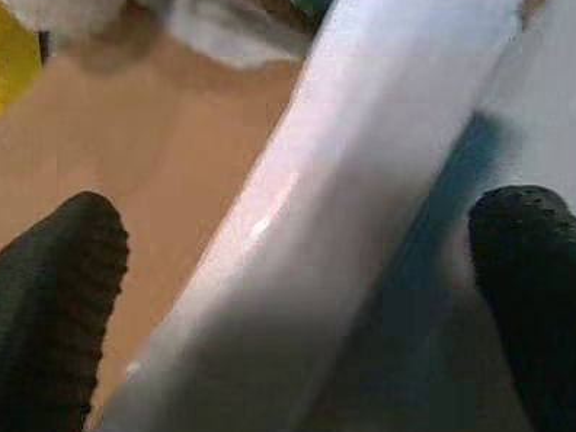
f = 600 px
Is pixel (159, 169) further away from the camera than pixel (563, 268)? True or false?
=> true
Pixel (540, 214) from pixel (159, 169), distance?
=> ~10.9cm
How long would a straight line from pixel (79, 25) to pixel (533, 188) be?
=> ~14.2cm
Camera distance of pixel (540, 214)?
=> ~8.9cm
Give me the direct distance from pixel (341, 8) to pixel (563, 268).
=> ~4.8cm
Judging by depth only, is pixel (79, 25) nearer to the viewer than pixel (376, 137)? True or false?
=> false
